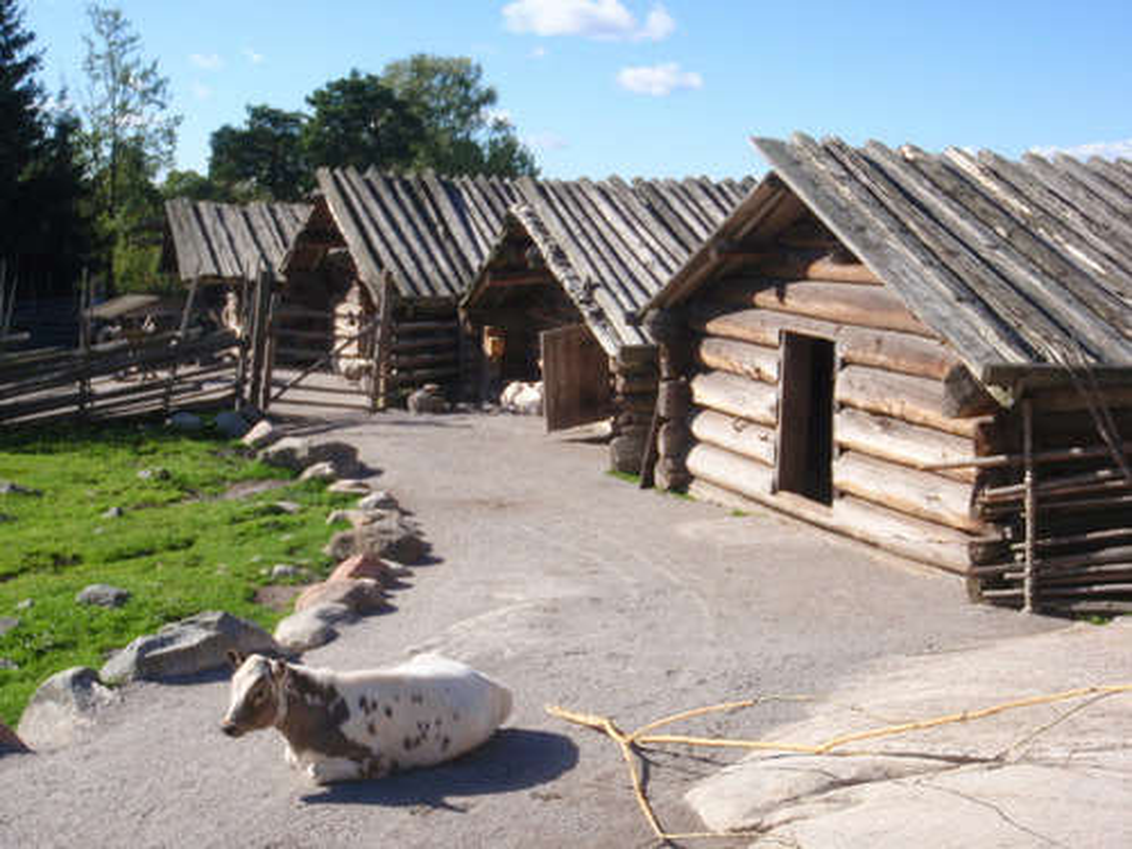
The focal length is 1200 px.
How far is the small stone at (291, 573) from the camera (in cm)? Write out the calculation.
Edges: (270, 571), (312, 574)
True size ≈ 36.3 cm
Apparent size = √((312 - 270)² + (574 - 571)²) = 42 px
Depth = focal length · true size / apparent size = 1200 · 36.3 / 42 = 1037.1 cm
